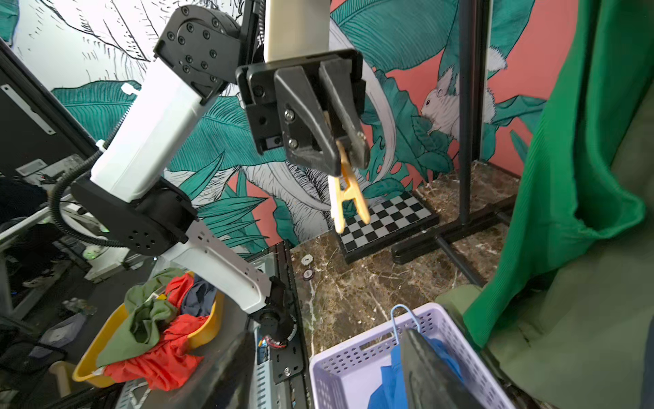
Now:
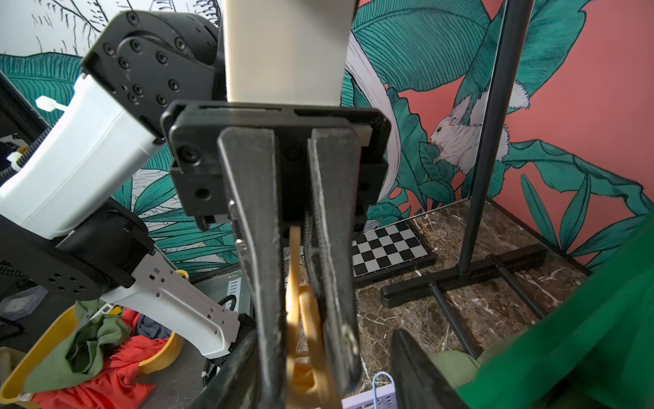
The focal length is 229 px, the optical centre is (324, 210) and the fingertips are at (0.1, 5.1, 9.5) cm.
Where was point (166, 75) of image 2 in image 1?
[208, 47]
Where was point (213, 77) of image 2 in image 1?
[240, 46]
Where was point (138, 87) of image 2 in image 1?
[189, 57]
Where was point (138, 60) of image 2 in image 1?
[191, 38]
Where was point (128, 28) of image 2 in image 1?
[182, 19]
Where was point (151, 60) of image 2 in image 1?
[200, 37]
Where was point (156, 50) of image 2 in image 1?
[203, 29]
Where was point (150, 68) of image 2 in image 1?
[199, 43]
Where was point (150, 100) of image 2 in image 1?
[197, 67]
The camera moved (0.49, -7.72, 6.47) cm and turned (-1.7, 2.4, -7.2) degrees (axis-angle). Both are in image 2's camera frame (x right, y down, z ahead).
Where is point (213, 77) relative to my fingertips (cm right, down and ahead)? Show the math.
Match in image 1: (240, 46)
Lens distortion: small, but non-square pixels can throw off triangulation
Estimated depth: about 14.4 cm
Right of the camera: about -7.0 cm
Down from the camera: about -7.8 cm
Offset = (right, down, depth) - fingertips = (-7.0, -7.8, 14.4) - (0.1, 5.1, 9.5) = (-7.1, -12.9, 4.9) cm
Would the fingertips close on that exact spot? no
